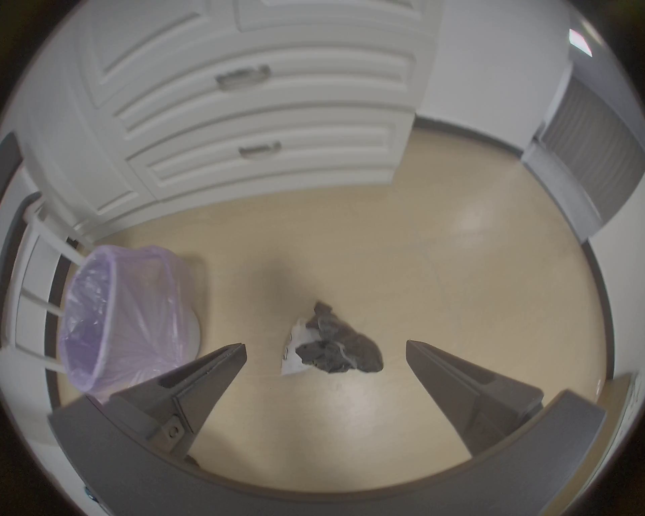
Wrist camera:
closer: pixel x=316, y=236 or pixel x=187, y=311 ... Pixel x=187, y=311
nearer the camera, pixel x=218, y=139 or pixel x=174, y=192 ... Pixel x=218, y=139
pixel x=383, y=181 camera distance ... 0.55 meters
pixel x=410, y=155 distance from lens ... 0.68 meters
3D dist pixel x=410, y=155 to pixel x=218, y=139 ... 0.77 meters
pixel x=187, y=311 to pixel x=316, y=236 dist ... 0.34 meters
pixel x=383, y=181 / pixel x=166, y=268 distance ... 0.63 meters
